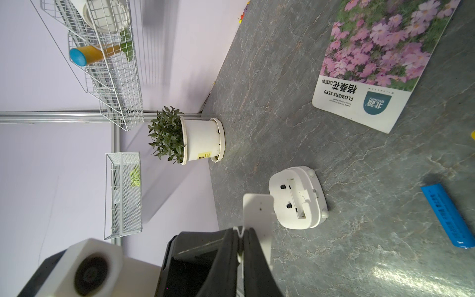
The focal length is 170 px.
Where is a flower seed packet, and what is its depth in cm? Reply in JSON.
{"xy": [380, 59], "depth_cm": 18.3}
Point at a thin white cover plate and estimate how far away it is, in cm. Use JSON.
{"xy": [257, 213], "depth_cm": 9.8}
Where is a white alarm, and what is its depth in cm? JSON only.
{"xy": [298, 197], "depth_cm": 26.0}
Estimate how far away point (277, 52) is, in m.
0.34
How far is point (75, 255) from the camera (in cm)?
9.2
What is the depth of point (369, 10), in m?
0.19
